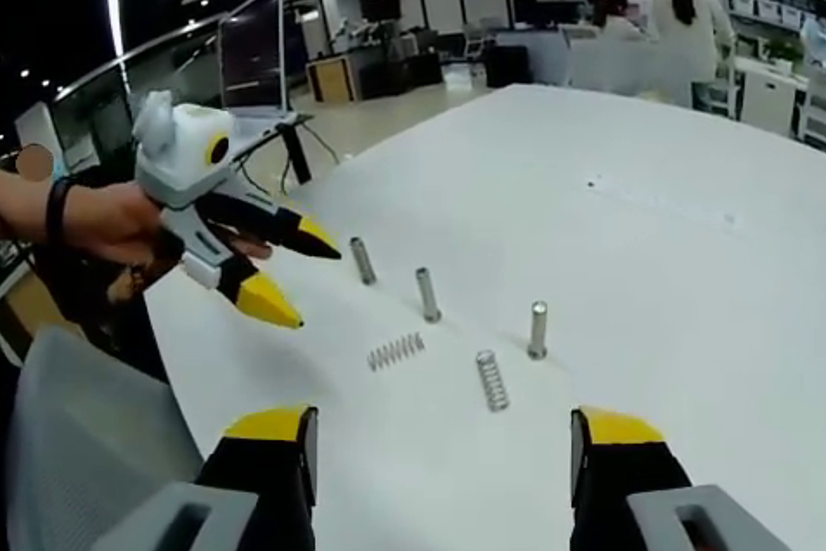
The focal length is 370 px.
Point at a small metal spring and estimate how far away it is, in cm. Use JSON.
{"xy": [406, 345], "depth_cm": 32.9}
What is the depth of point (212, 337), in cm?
37.1
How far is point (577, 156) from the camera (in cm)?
59.8
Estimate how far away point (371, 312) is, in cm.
37.0
